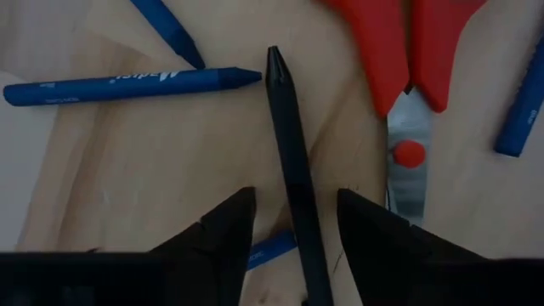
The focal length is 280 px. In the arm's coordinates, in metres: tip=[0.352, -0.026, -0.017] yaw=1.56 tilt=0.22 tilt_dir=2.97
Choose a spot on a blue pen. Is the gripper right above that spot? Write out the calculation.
Blue pen: at (138, 85)
Going straight down, the gripper lands at: (299, 203)
Gap right in the picture ≈ -0.054 m
Gap up in the picture ≈ 0.044 m
Picture right, in the arm's axes = (cos(yaw), sin(yaw)) = (cos(1.56), sin(1.56)) = (0.011, 1.000)
Picture up, in the arm's axes = (-sin(yaw), cos(yaw)) = (-1.000, 0.011)
Move = gap right × picture right + gap up × picture up = -0.054 × (0.011, 1.000) + 0.044 × (-1.000, 0.011) = (-0.045, -0.054) m
Goal = tip + move = (0.352, -0.026) + (-0.045, -0.054) = (0.307, -0.080) m
Distance to move = √((-0.045)² + (-0.054)²) = 0.070 m
Lined up (within 0.02 m)? 0.070 ≥ 0.02, so no
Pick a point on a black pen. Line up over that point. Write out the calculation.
Black pen: at (280, 85)
Going straight down, the gripper lands at: (299, 203)
Gap right in the picture ≈ -0.007 m
Gap up in the picture ≈ 0.044 m
Picture right, in the arm's axes = (cos(yaw), sin(yaw)) = (cos(1.56), sin(1.56)) = (0.011, 1.000)
Picture up, in the arm's axes = (-sin(yaw), cos(yaw)) = (-1.000, 0.011)
Move = gap right × picture right + gap up × picture up = -0.007 × (0.011, 1.000) + 0.044 × (-1.000, 0.011) = (-0.044, -0.007) m
Goal = tip + move = (0.352, -0.026) + (-0.044, -0.007) = (0.308, -0.033) m
Distance to move = √((-0.044)² + (-0.007)²) = 0.045 m
Already lined up (within 0.02 m)? 0.045 ≥ 0.02, so no
